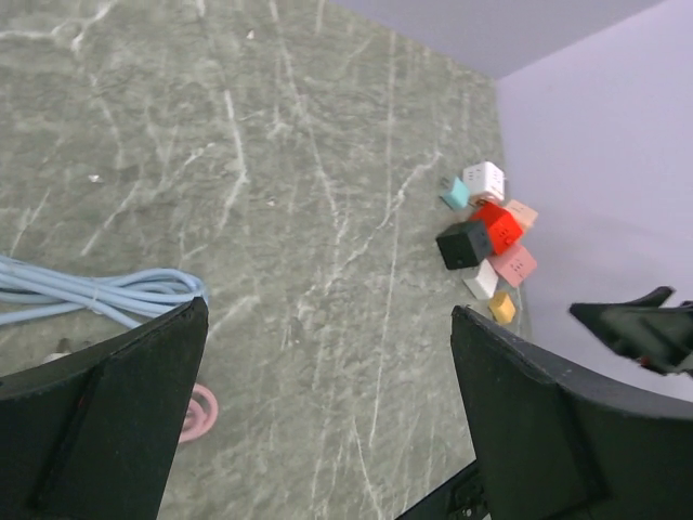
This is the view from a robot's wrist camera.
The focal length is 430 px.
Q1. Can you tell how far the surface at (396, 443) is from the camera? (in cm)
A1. Approximately 56.4 cm

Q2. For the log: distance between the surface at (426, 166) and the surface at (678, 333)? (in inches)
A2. Approximately 16.1 in

